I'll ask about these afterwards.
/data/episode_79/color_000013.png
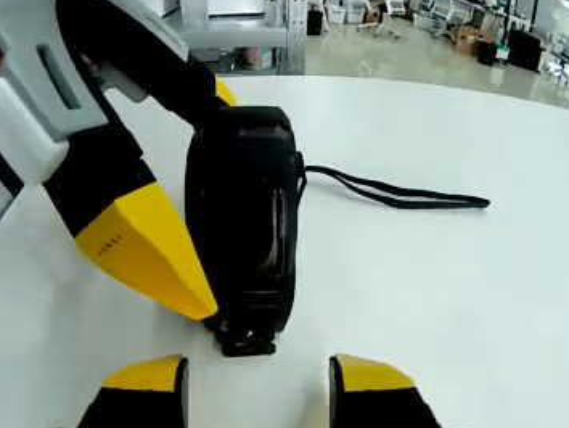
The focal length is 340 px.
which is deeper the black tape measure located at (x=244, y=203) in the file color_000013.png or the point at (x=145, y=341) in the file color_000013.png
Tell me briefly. the point at (x=145, y=341) in the file color_000013.png
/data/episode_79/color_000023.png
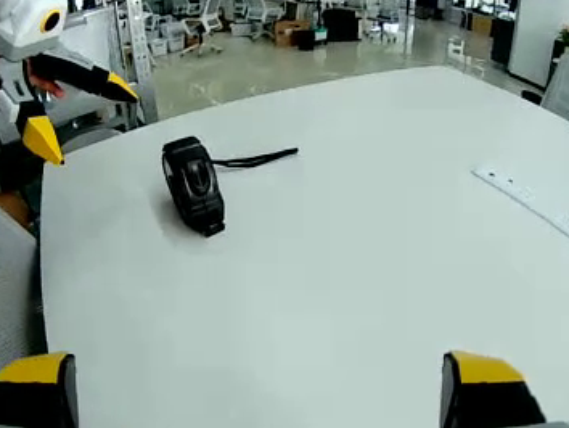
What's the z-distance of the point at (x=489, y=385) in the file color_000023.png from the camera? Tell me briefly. Approximately 3.2 inches.
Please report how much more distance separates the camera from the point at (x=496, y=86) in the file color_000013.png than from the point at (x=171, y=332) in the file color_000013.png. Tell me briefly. By about 103.8 inches.
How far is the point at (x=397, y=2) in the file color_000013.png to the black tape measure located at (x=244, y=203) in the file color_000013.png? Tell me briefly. Roughly 201.1 inches.
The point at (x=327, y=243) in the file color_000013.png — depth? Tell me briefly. Close to 7.9 inches.
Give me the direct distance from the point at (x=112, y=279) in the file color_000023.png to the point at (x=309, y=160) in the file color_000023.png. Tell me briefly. Best guess: 12.2 inches.
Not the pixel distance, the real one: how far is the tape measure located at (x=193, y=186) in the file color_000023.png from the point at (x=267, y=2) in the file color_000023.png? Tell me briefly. Estimated: 206.7 inches.
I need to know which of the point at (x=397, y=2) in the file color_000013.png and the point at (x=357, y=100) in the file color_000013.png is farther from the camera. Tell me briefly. The point at (x=397, y=2) in the file color_000013.png, by depth.
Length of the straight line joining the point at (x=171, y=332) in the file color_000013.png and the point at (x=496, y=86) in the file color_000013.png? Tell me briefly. 144.9 inches or so.
